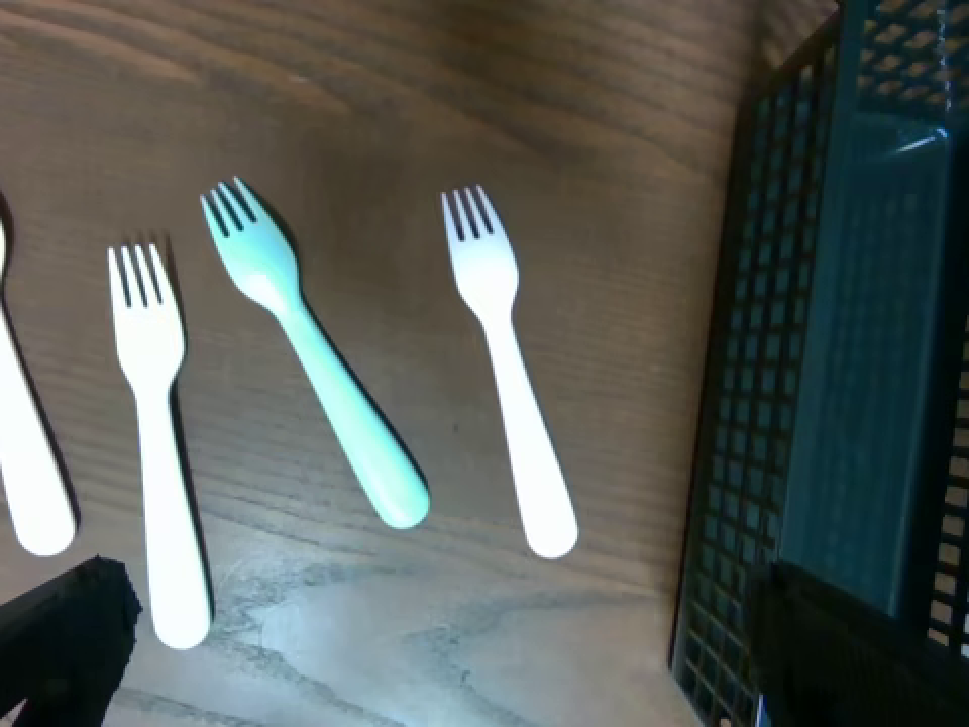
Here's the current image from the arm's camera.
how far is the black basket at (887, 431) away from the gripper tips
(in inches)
The black basket at (887, 431) is 11.1 inches away.

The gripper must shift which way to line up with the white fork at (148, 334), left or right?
Should be left.

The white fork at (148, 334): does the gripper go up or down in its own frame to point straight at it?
In the end effector's frame, the vertical direction toward the white fork at (148, 334) is down.

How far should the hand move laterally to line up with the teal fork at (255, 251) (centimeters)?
It's 7.0 centimeters to the left.

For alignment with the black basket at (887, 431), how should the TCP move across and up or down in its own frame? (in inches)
The gripper should go 8.0 inches to the right and 3.2 inches down.

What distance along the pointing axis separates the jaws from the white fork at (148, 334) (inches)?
Estimated 6.7 inches.

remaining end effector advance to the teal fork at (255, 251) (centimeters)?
Looks like 18.1 centimeters.

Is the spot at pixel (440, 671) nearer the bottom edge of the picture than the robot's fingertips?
Yes.

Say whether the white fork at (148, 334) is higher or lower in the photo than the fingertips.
In the photo, the white fork at (148, 334) appears higher than the fingertips.

